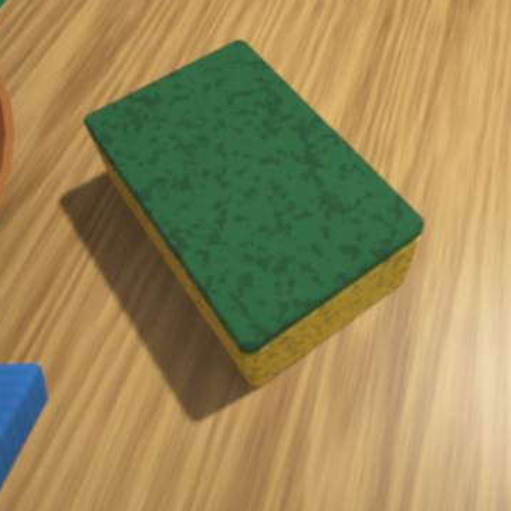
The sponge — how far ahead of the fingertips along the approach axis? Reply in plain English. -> Close to 7.8 cm.
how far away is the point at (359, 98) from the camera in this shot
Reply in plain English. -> I'd estimate 24.7 cm.
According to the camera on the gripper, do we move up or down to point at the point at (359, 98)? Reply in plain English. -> Camera frame says up.
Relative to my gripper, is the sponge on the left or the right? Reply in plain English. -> Left.
